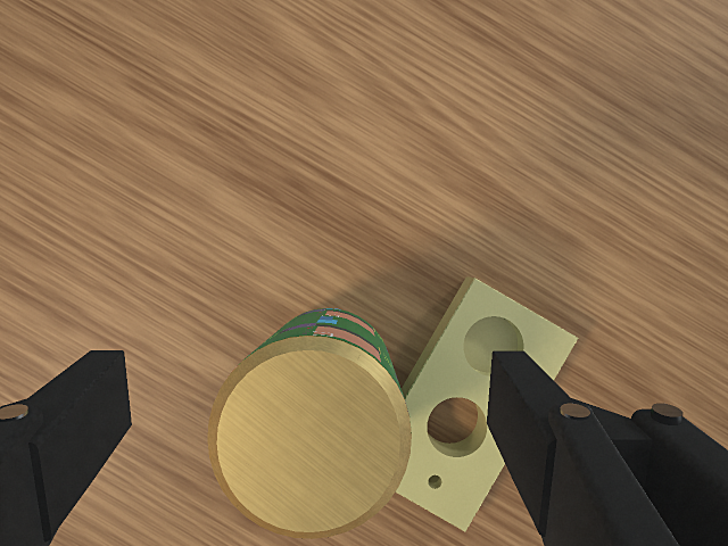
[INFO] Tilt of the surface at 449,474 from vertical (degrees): 90
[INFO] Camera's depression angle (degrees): 89
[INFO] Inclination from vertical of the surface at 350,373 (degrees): 90
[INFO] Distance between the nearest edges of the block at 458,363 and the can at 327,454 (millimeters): 6
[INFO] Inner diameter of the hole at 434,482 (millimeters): 7
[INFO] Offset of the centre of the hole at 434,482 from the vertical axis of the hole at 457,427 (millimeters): 29
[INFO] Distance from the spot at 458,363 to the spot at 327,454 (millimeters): 117
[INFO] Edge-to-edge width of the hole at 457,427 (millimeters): 30
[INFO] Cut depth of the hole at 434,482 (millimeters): 8
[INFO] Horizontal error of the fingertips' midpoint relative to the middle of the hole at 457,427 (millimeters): 80
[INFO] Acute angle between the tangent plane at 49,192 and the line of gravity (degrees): 90
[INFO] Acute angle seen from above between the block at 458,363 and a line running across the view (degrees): 60
